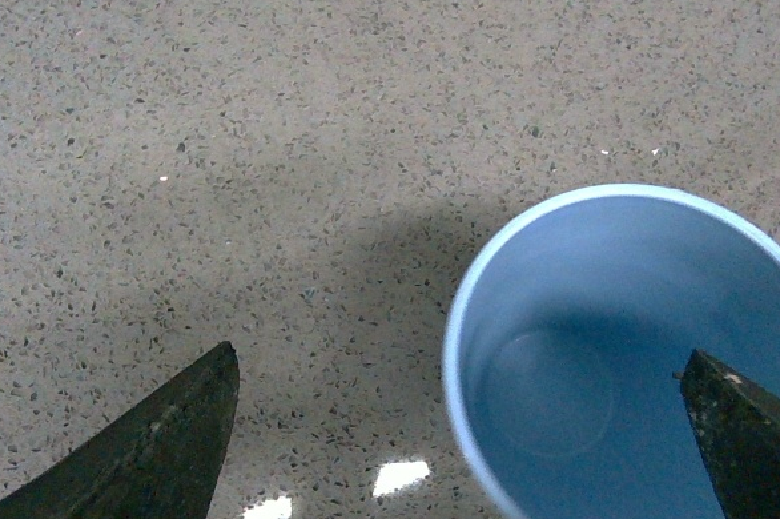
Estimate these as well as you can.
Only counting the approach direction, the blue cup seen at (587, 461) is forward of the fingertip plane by 0.05 m.
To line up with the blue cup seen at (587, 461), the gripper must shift right.
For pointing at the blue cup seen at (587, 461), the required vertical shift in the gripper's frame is down.
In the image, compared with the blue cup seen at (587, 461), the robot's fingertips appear higher.
